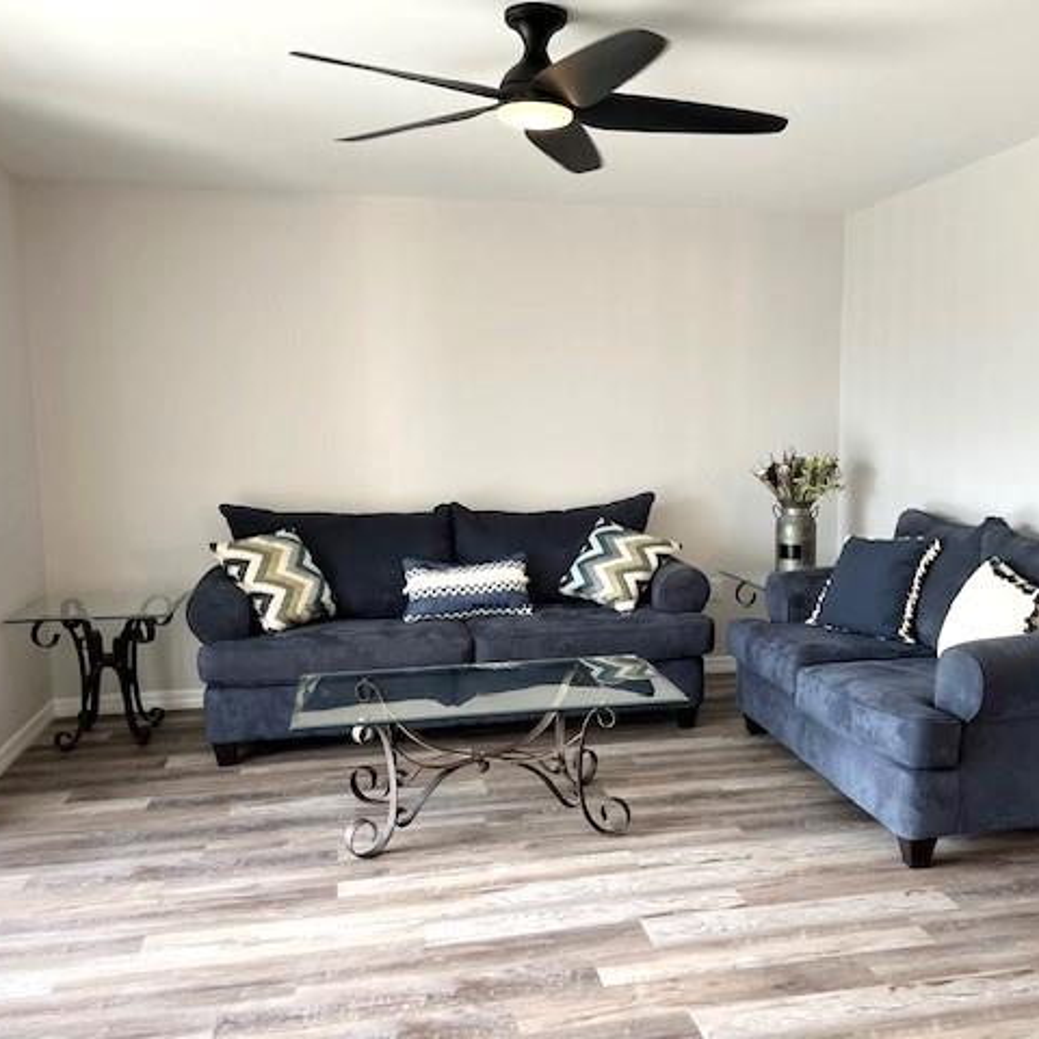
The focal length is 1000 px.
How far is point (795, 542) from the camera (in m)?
4.793
